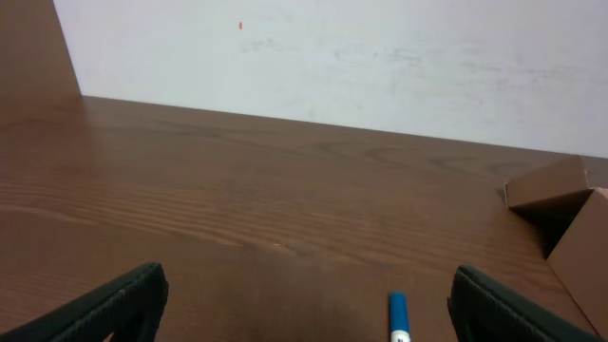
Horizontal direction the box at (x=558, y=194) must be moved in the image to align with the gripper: left.
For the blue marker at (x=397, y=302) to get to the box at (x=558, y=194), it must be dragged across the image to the right.
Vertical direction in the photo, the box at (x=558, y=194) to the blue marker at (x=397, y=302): down.
